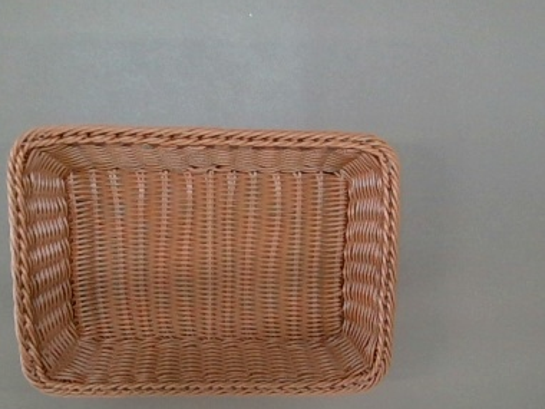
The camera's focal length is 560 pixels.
<question>Find the depth of the spot at pixel (352, 317). Report lengths in cm.</question>
<answer>56.4 cm.</answer>
<question>depth of the spot at pixel (420, 55)
Report lengths in cm.</question>
<answer>55.9 cm.</answer>
<question>Could you work out the distance between the spot at pixel (436, 317) and the spot at pixel (207, 309)? Report lengths in cm.</question>
<answer>24.2 cm.</answer>
<question>How far away from the viewer does the spot at pixel (257, 257) sit? Report lengths in cm.</question>
<answer>55.6 cm.</answer>
